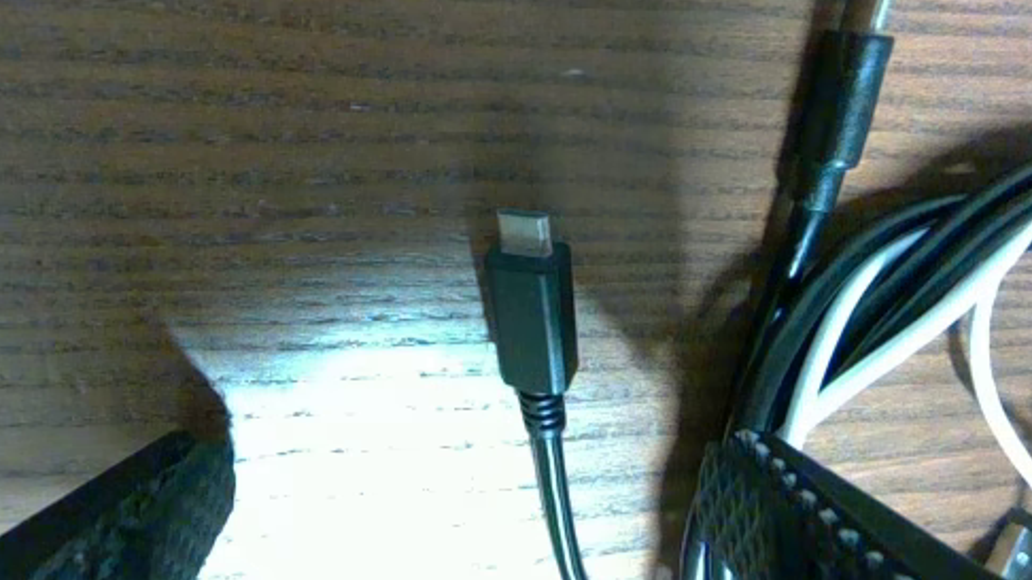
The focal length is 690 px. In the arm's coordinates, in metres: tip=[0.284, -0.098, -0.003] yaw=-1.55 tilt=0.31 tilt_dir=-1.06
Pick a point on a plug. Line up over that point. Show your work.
Plug: pixel (531, 304)
Where the gripper would land: (444, 432)
Gap right in the picture ≈ 0.009 m
Gap up in the picture ≈ 0.025 m
Picture right, in the arm's axes = (cos(yaw), sin(yaw)) = (cos(-1.55), sin(-1.55)) = (0.021, -1.000)
Picture up, in the arm's axes = (-sin(yaw), cos(yaw)) = (1.000, 0.021)
Move = gap right · picture right + gap up · picture up = 0.009 · (0.021, -1.000) + 0.025 · (1.000, 0.021) = (0.025, -0.008) m
Goal = tip + move = (0.284, -0.098) + (0.025, -0.008) = (0.309, -0.106) m
Length of the move = √(0.025² + (-0.008)²) = 0.026 m
Lined up before the move (within 0.02 m)? 0.026 ≥ 0.02, so no
